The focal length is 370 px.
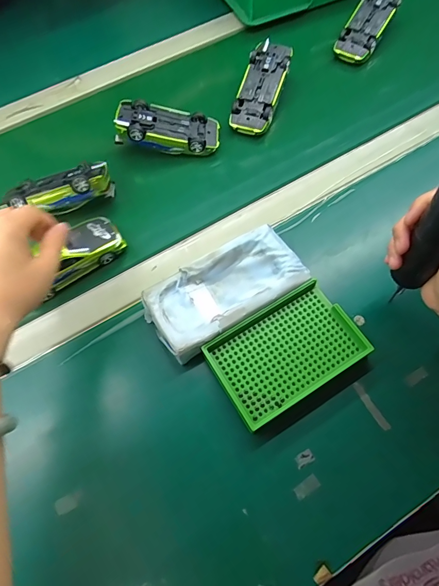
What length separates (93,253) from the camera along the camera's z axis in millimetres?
413

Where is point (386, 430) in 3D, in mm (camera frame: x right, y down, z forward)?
(152, 126, 342)

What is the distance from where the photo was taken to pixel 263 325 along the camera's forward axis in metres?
0.379

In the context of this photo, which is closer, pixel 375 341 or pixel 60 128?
pixel 375 341

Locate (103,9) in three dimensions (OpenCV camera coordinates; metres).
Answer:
(-0.238, -0.581, 0.768)

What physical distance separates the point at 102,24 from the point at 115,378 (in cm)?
75.9

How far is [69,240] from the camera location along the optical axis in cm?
41.5

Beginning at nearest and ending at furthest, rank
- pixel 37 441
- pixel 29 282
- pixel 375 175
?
pixel 29 282 → pixel 37 441 → pixel 375 175

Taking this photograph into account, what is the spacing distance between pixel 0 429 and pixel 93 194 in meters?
0.276

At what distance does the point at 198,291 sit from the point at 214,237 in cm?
7.7

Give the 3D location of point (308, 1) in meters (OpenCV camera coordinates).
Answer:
(0.144, -0.472, 0.608)

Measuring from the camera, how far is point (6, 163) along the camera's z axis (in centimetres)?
92.9

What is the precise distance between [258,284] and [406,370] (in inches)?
6.57

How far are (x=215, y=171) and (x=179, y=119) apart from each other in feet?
0.265

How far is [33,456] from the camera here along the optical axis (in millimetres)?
415

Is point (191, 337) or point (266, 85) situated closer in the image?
point (191, 337)

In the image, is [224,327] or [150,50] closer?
[224,327]

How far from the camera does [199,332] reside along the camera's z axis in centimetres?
36.1

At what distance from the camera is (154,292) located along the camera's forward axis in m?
0.378

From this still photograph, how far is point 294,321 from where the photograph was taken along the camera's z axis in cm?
37.8

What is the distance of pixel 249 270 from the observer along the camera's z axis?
1.307 feet

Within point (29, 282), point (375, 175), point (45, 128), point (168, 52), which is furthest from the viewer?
point (45, 128)
